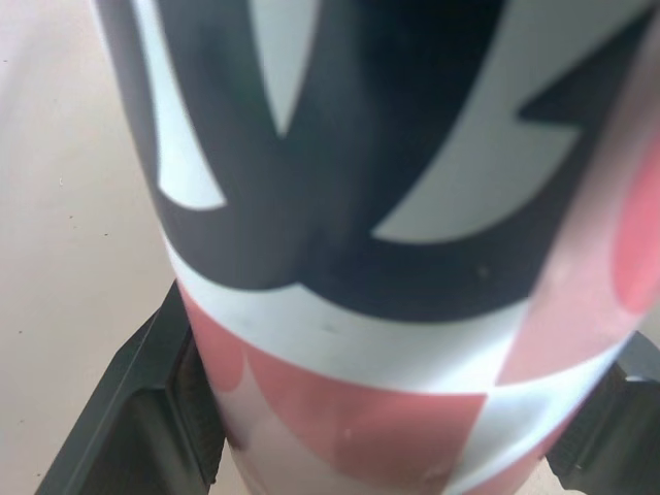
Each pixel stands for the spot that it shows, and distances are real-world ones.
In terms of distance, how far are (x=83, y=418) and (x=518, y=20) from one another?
0.069 meters

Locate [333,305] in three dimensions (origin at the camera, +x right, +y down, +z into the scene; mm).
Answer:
(0, 7, 49)

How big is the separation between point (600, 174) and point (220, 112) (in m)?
0.039

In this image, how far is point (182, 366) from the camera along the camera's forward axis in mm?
59

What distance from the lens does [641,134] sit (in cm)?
3.8

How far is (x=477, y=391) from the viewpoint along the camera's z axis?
5.4 cm

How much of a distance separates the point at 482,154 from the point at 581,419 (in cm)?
5.0

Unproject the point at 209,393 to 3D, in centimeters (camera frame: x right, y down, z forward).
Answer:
(-2.0, 2.4, 6.6)

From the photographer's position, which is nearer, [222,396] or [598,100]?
[598,100]

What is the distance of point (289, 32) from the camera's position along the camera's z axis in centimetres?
3.6

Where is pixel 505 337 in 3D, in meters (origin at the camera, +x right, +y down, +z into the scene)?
(0.021, 0.011, 0.049)

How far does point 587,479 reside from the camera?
64 mm

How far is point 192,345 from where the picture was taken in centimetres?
6.2

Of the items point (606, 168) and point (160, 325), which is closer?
point (606, 168)

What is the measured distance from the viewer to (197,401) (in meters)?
0.062

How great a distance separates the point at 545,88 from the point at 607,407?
0.166ft

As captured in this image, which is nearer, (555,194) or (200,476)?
(555,194)

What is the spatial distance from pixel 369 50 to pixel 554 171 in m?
0.021

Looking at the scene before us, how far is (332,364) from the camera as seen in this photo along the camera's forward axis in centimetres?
5.3

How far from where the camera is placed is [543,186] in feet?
0.131
